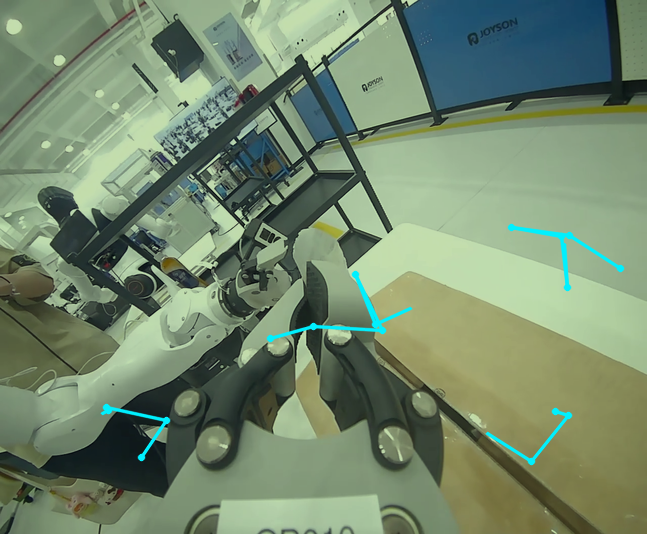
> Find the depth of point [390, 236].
719 millimeters.
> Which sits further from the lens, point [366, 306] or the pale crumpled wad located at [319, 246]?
The pale crumpled wad located at [319, 246].
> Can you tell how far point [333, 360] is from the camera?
80 millimeters.
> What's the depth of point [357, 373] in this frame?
72 millimeters.
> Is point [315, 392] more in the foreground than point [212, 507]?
No.
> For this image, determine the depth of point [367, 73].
2844 millimeters.
